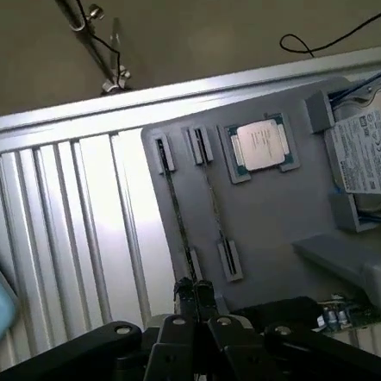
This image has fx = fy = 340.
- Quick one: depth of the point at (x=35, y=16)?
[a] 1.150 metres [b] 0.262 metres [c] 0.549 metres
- a
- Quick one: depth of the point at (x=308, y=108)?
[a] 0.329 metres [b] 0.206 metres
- a
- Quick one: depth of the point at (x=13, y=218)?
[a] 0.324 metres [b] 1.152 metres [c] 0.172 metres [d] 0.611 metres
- a
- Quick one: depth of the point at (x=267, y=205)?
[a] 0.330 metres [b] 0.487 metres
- a
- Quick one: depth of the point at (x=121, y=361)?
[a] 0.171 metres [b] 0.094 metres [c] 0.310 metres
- b
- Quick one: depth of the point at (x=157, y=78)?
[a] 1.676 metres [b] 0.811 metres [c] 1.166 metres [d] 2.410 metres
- c
